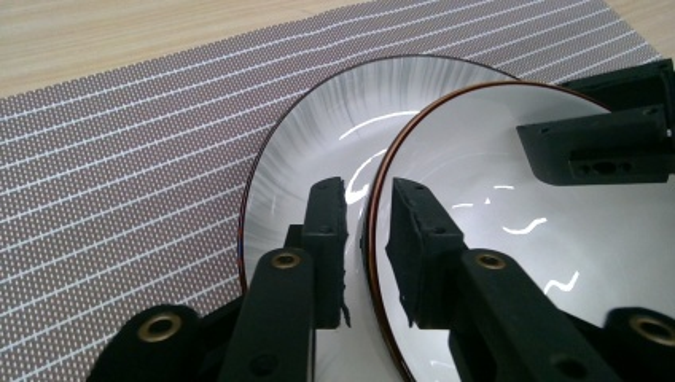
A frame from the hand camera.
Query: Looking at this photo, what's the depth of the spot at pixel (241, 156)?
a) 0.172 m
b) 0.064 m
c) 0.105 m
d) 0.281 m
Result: a
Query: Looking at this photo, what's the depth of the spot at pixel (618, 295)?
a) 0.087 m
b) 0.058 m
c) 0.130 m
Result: c
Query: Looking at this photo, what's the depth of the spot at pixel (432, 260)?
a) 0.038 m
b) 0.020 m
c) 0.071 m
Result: c
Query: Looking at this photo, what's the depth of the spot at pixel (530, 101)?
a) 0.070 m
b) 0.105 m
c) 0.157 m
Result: b
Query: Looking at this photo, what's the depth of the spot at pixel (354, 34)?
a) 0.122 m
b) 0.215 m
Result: b
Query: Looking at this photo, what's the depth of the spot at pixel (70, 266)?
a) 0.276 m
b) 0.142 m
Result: b
